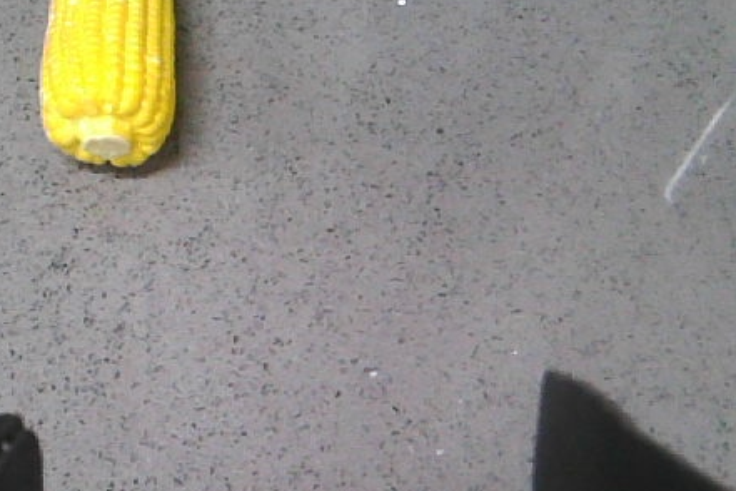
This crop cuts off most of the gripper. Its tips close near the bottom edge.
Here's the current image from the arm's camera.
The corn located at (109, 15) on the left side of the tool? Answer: Yes.
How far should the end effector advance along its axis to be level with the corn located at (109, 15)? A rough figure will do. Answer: 23 cm.
